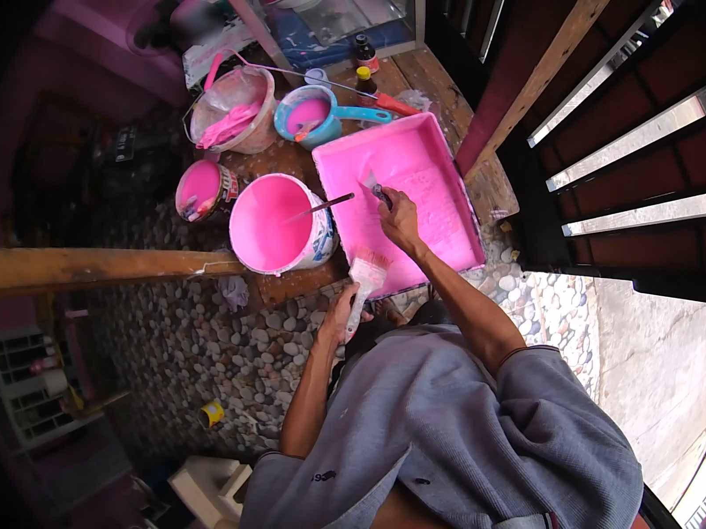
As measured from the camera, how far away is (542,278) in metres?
1.194

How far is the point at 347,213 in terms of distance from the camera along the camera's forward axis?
580 mm

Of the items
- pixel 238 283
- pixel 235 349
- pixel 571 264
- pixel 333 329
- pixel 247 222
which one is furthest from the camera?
pixel 235 349

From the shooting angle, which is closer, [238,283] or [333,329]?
[333,329]

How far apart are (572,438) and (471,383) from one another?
0.531ft

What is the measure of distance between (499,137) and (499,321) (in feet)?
0.844

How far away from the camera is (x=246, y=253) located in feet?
1.626

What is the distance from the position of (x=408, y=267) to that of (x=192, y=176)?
1.841 feet

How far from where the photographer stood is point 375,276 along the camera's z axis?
53.8cm

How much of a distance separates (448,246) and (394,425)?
396 millimetres

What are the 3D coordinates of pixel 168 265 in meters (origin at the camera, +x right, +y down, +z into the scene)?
(-0.300, 0.000, 0.367)

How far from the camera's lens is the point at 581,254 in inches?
26.39

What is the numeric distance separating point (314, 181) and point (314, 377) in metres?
0.449

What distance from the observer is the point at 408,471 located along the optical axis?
7.45 inches

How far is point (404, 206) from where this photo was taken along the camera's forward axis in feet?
1.493

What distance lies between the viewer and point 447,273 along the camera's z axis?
0.394m

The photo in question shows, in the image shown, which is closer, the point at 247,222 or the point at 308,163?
the point at 247,222

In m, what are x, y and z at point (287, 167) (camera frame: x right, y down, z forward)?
(-0.173, -0.252, 0.660)

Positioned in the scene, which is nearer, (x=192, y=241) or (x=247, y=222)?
(x=247, y=222)

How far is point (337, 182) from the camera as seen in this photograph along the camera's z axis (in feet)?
1.941

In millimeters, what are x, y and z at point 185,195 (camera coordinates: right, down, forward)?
(-416, -172, 566)

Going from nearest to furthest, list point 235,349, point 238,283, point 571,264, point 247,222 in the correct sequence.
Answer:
point 247,222 → point 238,283 → point 571,264 → point 235,349

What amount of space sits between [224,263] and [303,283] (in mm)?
197
